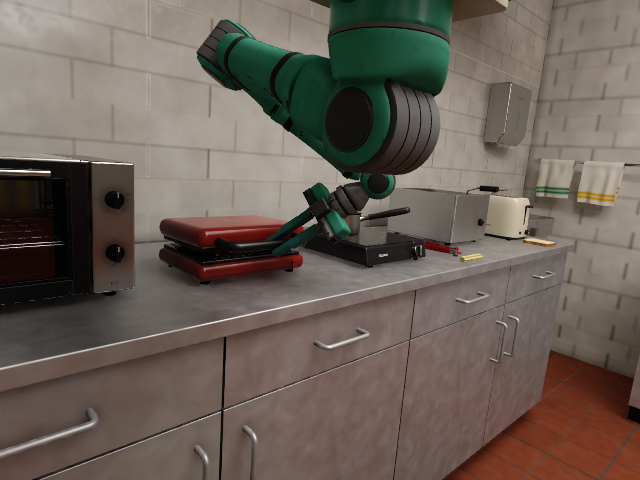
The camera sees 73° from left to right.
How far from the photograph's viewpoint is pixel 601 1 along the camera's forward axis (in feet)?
8.806

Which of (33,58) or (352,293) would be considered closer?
(352,293)

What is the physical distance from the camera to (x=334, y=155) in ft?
1.789

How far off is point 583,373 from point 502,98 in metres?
1.775

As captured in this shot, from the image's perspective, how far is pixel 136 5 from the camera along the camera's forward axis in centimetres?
119.6

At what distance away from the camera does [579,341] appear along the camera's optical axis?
2.906m

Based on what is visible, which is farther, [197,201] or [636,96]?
[636,96]

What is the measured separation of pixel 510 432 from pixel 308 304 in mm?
1650

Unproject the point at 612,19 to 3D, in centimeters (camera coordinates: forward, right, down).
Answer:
(264.9, 179.5, -135.3)

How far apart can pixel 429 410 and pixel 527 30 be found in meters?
2.489

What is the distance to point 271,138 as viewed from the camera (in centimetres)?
157.6

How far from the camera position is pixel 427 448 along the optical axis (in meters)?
1.421

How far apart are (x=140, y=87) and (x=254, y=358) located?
0.868 m

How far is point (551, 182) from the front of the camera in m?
2.867

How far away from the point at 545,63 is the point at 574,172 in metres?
0.776

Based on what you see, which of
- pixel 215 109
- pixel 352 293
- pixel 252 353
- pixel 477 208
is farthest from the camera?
pixel 477 208

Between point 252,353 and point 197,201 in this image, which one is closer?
point 252,353

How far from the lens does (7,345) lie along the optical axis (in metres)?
0.611

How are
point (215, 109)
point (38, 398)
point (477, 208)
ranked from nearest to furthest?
point (38, 398) < point (215, 109) < point (477, 208)

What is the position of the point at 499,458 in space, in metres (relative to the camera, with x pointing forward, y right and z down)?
(1.841, 0.765, 0.932)

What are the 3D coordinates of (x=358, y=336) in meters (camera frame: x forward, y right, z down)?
(1.002, 0.089, 0.224)

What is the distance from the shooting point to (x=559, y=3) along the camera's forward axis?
2.857 metres

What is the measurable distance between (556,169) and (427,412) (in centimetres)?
215.6
